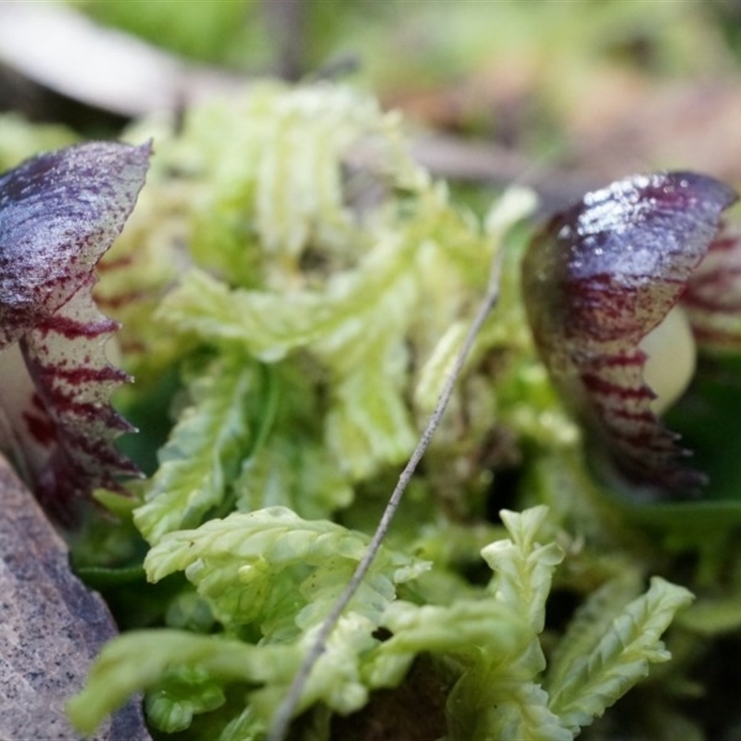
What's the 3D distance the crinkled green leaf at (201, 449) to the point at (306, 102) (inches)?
1.0
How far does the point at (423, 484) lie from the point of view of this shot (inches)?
3.0
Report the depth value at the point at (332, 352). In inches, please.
3.0
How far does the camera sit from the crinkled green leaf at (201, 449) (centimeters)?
6.9
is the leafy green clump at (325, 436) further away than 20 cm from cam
No.
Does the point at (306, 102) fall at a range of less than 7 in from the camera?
Yes.
